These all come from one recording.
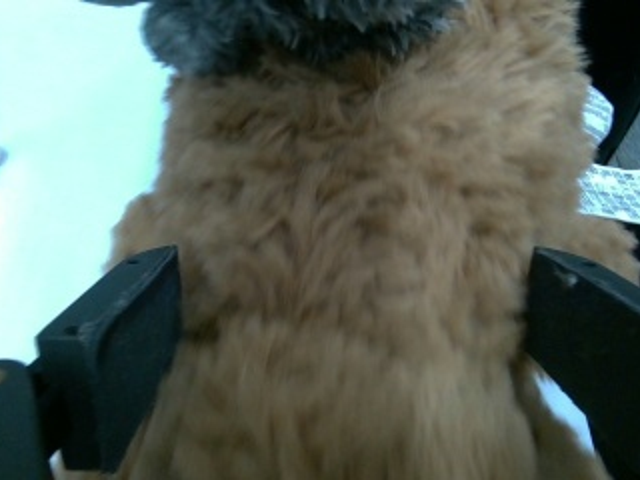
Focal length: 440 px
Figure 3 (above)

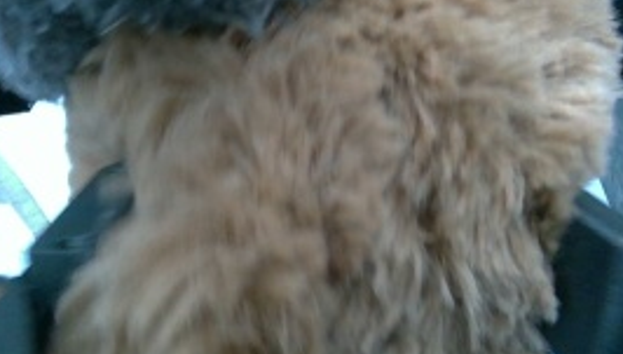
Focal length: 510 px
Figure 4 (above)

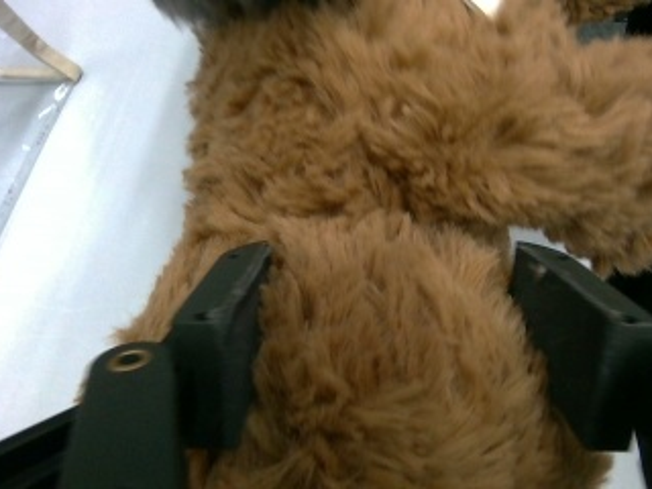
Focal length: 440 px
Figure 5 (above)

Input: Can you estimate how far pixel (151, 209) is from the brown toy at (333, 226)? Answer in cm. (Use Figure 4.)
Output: 2.5 centimeters
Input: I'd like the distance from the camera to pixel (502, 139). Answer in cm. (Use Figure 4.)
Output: 7.1 centimeters
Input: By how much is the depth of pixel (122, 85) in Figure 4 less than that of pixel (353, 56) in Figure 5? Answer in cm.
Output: 4.3 centimeters
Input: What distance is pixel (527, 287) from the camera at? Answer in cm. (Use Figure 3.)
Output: 9.5 centimeters
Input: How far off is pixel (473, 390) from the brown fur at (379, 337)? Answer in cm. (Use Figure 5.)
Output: 2.0 centimeters
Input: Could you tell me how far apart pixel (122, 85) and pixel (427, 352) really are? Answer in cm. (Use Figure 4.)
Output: 5.9 centimeters
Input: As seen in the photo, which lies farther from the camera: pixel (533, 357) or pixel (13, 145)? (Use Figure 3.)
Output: pixel (13, 145)
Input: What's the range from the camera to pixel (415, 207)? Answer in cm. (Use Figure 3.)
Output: 9.8 centimeters
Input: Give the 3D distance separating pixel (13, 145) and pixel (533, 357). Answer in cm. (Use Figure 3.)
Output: 29.1 centimeters
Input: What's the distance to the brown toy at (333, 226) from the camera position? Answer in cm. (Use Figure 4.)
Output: 6.7 centimeters
